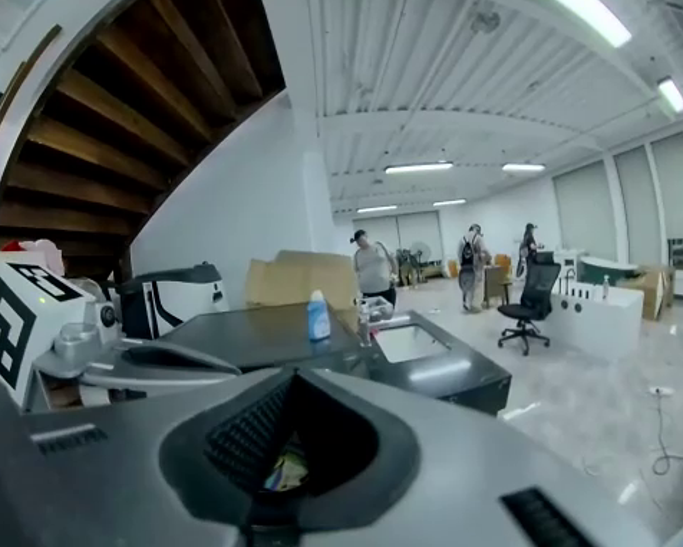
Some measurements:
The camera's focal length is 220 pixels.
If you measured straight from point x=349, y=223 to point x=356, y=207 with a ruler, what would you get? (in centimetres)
47 centimetres.
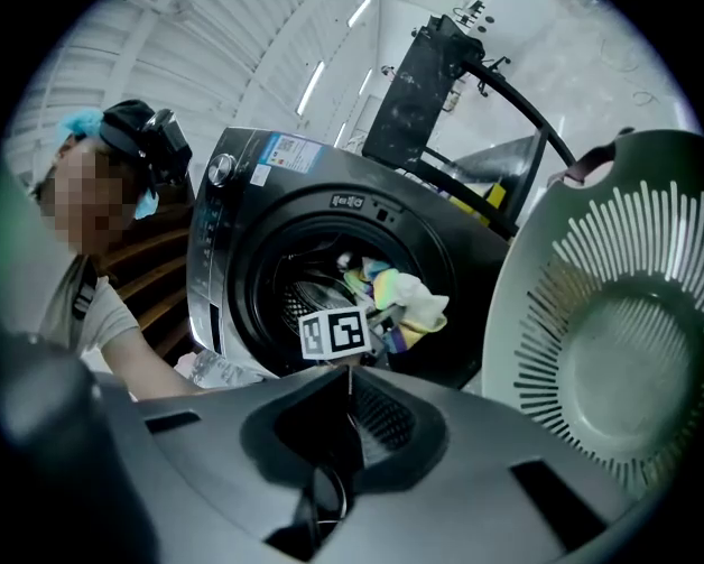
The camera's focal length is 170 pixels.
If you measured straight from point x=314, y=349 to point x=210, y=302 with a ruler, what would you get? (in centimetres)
31 centimetres.
